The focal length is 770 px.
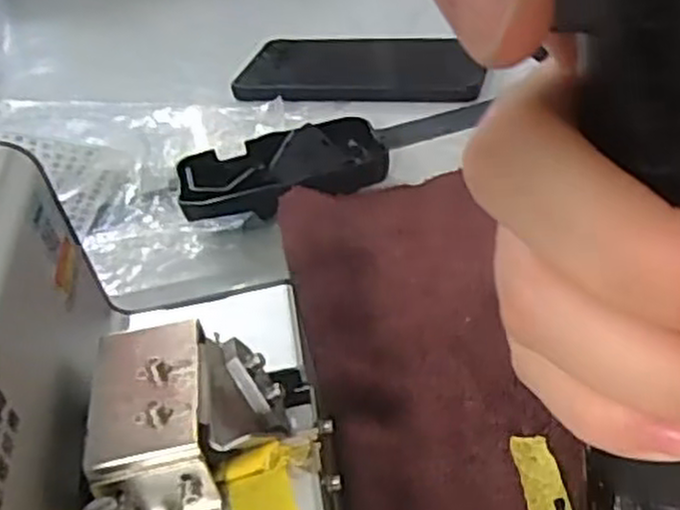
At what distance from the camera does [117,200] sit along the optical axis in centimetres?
45.4

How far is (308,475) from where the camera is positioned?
199 millimetres

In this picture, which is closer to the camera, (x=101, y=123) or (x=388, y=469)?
(x=388, y=469)

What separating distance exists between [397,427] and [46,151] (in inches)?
11.49

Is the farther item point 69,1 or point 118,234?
point 69,1

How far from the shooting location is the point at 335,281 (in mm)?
356

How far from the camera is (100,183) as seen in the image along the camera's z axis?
0.46 meters

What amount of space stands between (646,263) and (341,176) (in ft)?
1.06

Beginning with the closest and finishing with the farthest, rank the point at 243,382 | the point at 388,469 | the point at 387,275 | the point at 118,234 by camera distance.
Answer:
1. the point at 243,382
2. the point at 388,469
3. the point at 387,275
4. the point at 118,234

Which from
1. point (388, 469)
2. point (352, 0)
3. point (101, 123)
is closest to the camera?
point (388, 469)

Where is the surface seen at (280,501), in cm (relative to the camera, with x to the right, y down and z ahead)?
(-1.4, 6.2, 19.5)

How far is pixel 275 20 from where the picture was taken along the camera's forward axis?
735 mm

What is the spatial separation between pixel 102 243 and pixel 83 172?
67 mm

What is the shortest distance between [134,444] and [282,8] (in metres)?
0.61

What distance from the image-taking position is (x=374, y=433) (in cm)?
28.8

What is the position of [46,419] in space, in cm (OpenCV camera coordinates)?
(-7.1, 4.1, 20.4)

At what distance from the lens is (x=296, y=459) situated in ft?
0.66

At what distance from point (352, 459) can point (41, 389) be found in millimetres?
113

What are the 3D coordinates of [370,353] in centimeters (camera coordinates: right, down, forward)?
(1.3, 4.1, 32.2)

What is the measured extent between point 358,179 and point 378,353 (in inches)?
4.79

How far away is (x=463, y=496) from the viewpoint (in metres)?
0.26

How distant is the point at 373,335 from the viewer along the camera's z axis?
13.01 inches

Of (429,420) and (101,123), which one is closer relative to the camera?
(429,420)
